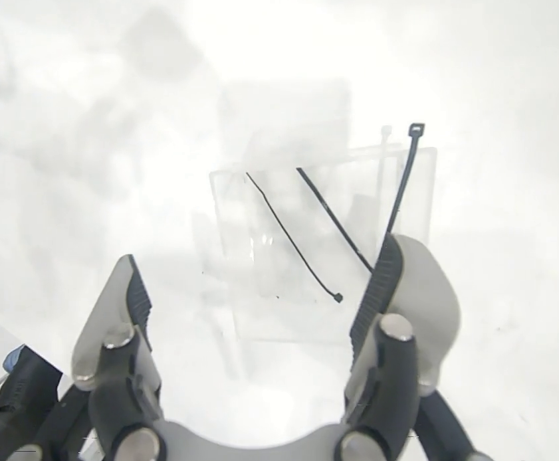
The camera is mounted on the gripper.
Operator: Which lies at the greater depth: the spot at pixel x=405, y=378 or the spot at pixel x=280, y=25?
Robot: the spot at pixel x=280, y=25
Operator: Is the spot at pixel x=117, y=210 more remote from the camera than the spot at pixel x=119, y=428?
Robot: yes
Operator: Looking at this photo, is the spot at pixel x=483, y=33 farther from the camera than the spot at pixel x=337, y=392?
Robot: no
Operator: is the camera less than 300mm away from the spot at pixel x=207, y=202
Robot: yes
